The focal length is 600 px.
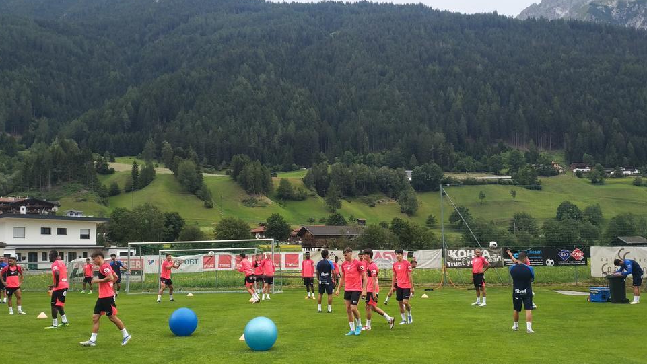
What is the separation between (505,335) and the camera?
48.7 feet

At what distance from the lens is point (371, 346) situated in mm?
12996

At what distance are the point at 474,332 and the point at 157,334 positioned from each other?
8078mm

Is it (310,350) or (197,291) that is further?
(197,291)

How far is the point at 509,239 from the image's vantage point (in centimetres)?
3999

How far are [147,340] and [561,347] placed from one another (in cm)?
939

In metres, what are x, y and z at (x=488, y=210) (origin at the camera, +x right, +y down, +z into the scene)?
(11.53, 1.99, 42.57)

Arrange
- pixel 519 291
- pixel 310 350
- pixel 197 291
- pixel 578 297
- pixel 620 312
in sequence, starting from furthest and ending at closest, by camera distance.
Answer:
pixel 197 291 > pixel 578 297 > pixel 620 312 > pixel 519 291 > pixel 310 350

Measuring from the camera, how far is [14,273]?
2115 centimetres

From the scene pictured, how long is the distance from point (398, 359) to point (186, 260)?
25892 millimetres

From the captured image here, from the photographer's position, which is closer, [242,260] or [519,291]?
[519,291]

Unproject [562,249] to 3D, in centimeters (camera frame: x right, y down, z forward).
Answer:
(1552, 443, 3972)

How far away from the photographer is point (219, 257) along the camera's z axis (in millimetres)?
35856

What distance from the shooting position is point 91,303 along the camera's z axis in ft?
85.7

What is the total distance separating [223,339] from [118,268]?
16.8m

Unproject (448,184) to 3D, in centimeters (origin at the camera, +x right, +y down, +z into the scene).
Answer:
(941, 21, 4569)

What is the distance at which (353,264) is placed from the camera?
49.0 feet

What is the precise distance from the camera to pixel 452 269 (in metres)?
42.7

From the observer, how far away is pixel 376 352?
12224mm

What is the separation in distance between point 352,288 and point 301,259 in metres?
25.4

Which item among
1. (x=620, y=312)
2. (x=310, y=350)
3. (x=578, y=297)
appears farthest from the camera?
(x=578, y=297)

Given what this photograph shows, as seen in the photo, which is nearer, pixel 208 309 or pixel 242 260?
pixel 208 309

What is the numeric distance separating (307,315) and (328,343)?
646 centimetres
